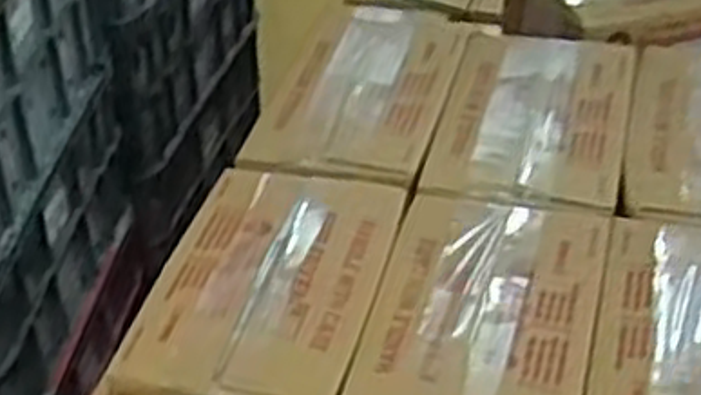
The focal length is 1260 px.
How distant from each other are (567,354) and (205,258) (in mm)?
291

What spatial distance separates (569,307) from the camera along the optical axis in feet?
3.20

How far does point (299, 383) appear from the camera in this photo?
2.919 ft

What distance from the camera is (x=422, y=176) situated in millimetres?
1107

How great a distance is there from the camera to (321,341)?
0.94m

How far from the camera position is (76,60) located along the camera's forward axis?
1412 millimetres

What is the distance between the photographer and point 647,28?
1365 millimetres

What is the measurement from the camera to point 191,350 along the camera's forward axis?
0.91m

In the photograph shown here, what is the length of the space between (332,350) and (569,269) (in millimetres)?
211

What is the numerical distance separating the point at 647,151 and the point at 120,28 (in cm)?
69.7

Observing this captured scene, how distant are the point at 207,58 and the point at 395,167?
780mm

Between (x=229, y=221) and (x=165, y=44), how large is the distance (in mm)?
708

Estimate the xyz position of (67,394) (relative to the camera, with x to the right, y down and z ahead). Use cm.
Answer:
(-33.6, 23.4, 146.3)

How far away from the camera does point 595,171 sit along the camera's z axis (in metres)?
1.14

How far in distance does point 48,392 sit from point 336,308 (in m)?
0.56

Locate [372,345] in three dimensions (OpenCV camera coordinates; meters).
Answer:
(0.016, 0.109, 0.929)

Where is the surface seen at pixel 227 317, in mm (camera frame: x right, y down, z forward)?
(-96, 94, 970)

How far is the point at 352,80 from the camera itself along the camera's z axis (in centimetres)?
122.8
